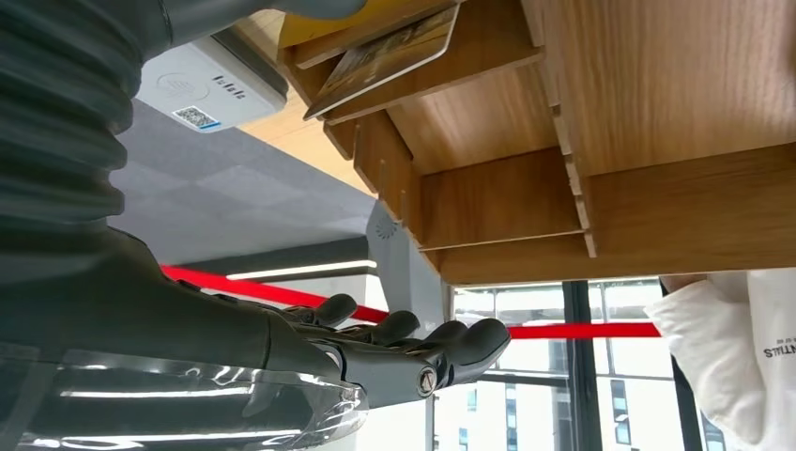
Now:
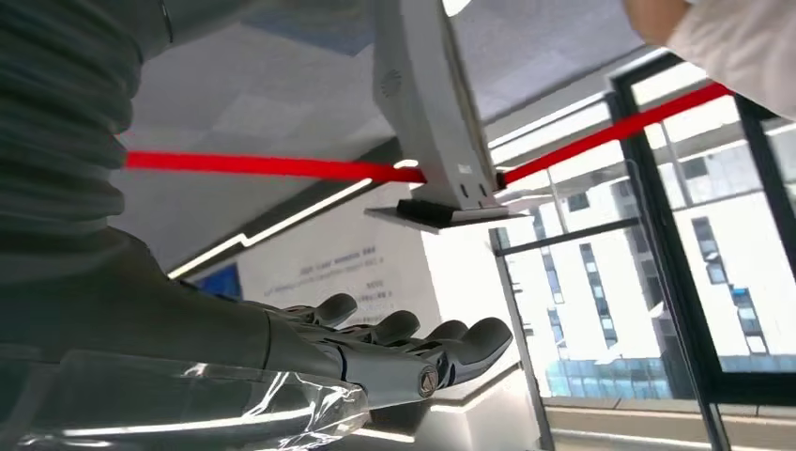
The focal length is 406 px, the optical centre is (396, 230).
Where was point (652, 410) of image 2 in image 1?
out of view
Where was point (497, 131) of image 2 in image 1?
hidden
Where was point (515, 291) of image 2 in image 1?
[436, 415]
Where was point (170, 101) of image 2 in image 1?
[168, 150]
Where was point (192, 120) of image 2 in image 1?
[181, 170]
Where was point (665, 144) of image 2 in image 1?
[601, 317]
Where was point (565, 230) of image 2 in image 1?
[498, 369]
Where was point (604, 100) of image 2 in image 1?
hidden
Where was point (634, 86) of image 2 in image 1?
hidden
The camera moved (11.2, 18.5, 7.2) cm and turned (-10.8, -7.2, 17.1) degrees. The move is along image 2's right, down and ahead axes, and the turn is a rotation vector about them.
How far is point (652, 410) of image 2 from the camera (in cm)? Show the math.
Same point in image 1: out of view, so can't triangulate
Depth by eye ≈ 331.2 cm
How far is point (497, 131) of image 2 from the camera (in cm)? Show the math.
Same point in image 1: hidden, so can't triangulate
Depth by eye ≈ 349.0 cm
